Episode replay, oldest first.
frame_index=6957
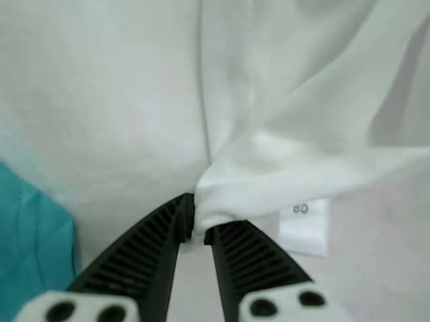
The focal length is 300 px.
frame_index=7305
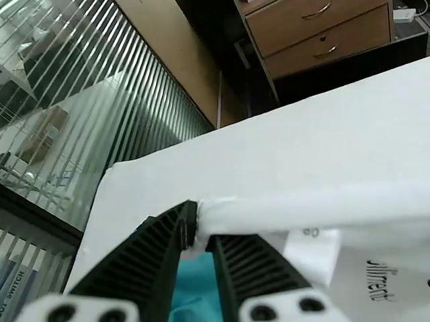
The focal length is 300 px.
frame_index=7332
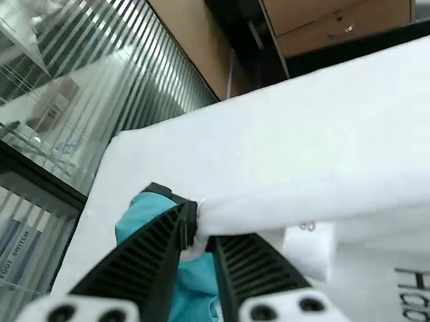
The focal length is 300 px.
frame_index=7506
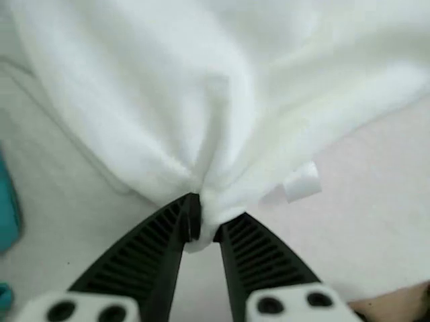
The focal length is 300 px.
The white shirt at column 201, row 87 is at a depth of 6 inches.
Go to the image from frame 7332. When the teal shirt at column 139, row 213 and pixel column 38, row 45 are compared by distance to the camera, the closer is the teal shirt at column 139, row 213.
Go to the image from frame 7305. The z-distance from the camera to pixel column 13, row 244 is 23 inches.
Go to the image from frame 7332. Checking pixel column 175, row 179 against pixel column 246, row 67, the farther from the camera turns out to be pixel column 246, row 67.
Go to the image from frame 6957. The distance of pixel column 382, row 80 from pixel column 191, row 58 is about 3 inches.
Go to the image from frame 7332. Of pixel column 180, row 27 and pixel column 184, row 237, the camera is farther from pixel column 180, row 27.
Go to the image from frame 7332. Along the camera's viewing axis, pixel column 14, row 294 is 22 inches out.
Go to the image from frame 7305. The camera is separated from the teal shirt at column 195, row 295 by 17 inches.
